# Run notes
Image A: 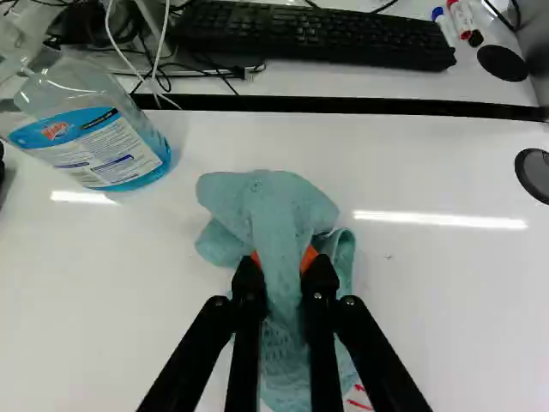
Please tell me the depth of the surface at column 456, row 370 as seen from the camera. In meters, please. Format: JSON {"estimate_m": 0.20}
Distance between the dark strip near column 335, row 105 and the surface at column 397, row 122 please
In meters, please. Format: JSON {"estimate_m": 0.10}
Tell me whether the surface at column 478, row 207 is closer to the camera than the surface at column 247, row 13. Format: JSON {"estimate": true}
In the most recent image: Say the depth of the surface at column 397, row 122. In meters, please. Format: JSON {"estimate_m": 0.30}
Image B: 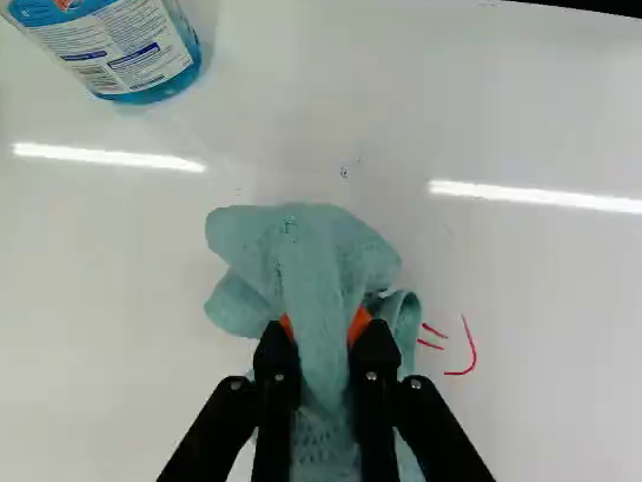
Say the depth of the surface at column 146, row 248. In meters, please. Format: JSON {"estimate_m": 0.28}
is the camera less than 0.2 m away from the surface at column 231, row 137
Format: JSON {"estimate": false}
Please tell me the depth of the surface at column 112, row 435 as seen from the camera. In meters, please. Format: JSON {"estimate_m": 0.25}
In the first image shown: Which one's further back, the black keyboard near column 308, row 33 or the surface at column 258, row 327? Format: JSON {"estimate": "black keyboard near column 308, row 33"}
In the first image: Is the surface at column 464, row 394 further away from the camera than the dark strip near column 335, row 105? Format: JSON {"estimate": false}
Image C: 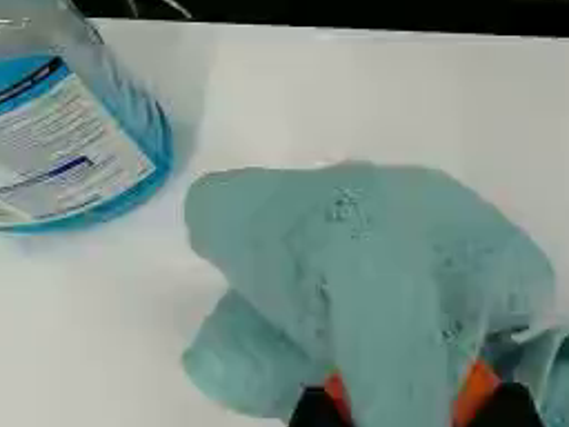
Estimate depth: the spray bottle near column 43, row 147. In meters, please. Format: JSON {"estimate_m": 0.26}
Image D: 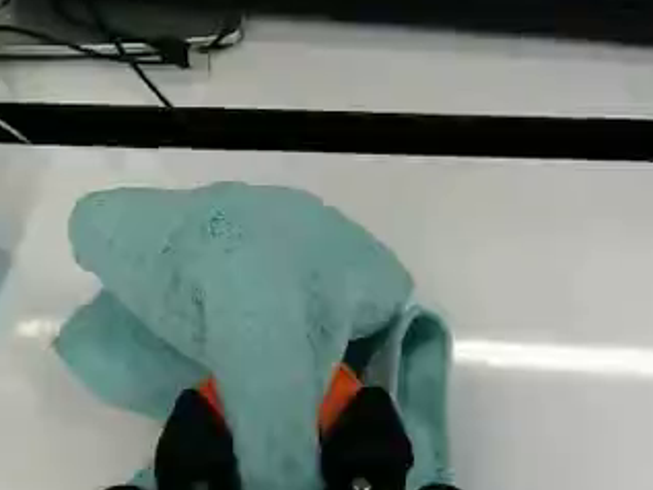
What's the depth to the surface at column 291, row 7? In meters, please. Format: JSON {"estimate_m": 0.32}
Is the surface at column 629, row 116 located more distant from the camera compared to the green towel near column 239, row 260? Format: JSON {"estimate": true}
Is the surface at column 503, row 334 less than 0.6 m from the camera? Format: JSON {"estimate": true}
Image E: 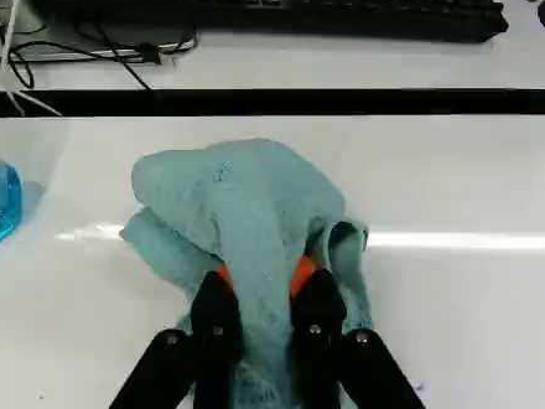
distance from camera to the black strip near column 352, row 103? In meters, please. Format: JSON {"estimate_m": 0.28}
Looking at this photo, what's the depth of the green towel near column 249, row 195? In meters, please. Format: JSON {"estimate_m": 0.13}
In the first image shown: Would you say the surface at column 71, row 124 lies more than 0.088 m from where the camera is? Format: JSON {"estimate": true}
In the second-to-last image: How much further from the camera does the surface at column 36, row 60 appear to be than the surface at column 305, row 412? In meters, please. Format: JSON {"estimate_m": 0.19}
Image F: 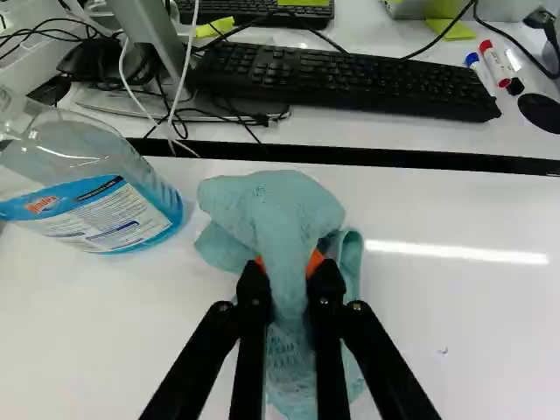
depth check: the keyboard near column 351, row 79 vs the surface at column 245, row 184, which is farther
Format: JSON {"estimate": "keyboard near column 351, row 79"}
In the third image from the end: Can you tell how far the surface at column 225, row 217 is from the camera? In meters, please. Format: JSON {"estimate_m": 0.14}
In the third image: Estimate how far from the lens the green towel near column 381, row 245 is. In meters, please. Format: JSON {"estimate_m": 0.13}
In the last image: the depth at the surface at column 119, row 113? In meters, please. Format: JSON {"estimate_m": 0.32}
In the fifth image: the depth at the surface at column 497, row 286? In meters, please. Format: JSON {"estimate_m": 0.21}
